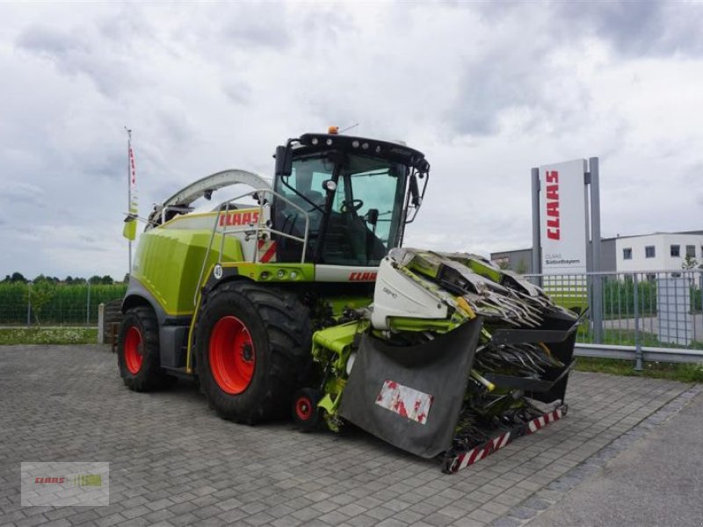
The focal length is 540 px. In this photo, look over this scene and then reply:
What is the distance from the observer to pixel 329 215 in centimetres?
560

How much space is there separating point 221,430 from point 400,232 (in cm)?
287

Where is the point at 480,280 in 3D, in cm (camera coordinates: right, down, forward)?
(109, 14, 456)

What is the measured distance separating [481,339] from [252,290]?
2.30m

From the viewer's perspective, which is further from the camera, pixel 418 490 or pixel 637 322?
pixel 637 322

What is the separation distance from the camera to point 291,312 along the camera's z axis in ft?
16.4

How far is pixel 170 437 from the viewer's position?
484 centimetres

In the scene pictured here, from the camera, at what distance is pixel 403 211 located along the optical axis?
20.3 feet

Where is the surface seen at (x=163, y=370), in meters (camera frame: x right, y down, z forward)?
(-2.39, 1.36, 6.89)

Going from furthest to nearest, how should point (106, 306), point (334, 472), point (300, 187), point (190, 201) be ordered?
point (106, 306) → point (190, 201) → point (300, 187) → point (334, 472)

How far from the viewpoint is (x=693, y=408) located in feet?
18.6

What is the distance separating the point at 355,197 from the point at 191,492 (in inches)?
132

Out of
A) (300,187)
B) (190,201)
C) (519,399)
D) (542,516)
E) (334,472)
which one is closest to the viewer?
(542,516)

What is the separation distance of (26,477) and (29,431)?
149 centimetres

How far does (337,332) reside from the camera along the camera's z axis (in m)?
4.85

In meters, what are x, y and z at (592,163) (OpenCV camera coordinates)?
(4.23, -1.75, 9.47)

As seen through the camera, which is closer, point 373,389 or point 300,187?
point 373,389

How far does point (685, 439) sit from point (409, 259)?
2.85 m

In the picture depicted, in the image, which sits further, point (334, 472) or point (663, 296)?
point (663, 296)

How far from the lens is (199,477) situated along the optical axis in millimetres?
3797

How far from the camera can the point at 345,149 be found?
5.53 metres

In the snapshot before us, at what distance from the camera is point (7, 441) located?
15.6 feet

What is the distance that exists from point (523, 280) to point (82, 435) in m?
4.33
